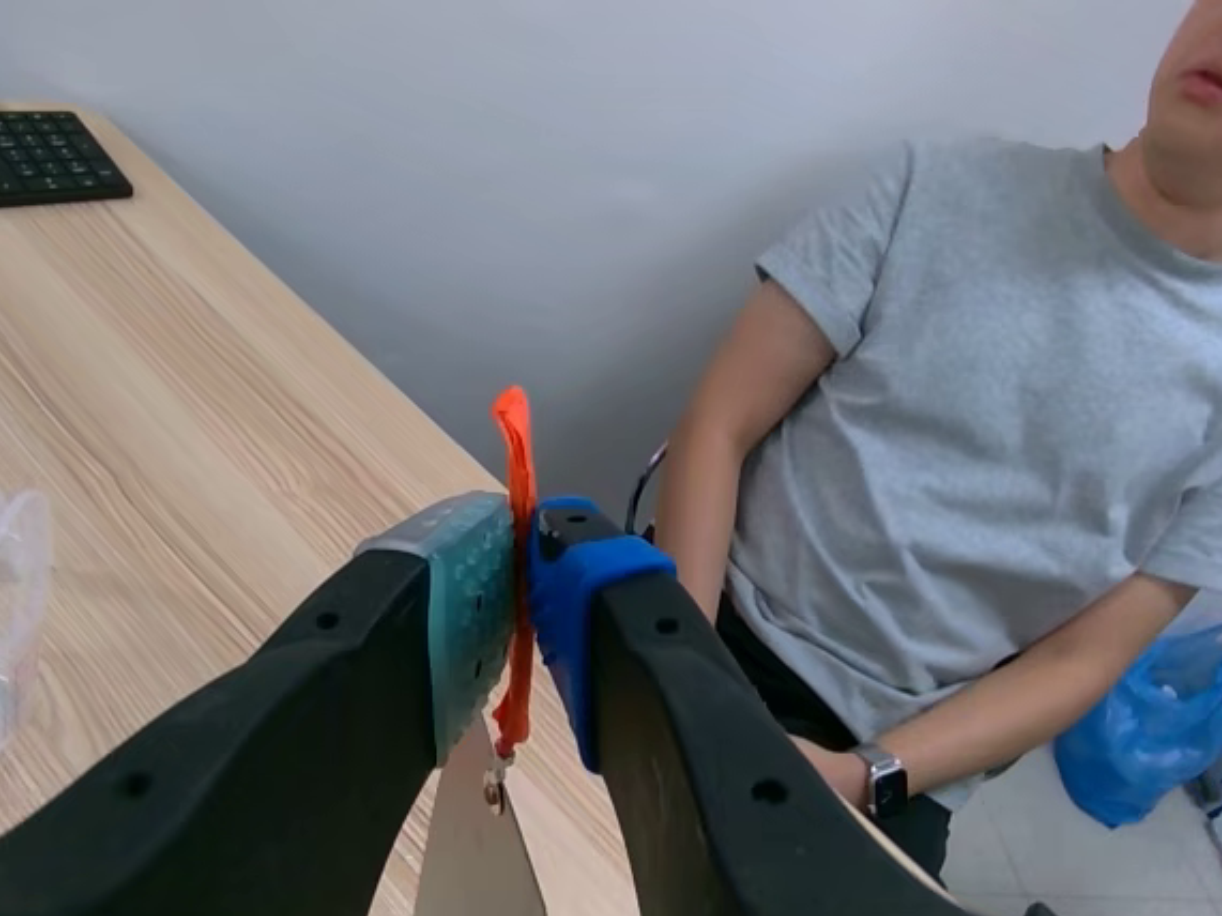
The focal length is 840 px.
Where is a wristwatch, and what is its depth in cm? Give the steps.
Location: (887, 782)
Edge pixels: (876, 746), (892, 815)
Apparent span = √((892 − 876)² + (815 − 746)²) = 71 px
Real span ≈ 6.4 cm
Distance = focal length × real span ÷ apparent span = 840 × 6.4 ÷ 71 = 75.7 cm
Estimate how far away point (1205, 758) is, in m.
1.64
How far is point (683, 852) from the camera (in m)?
0.07
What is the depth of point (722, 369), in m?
0.81
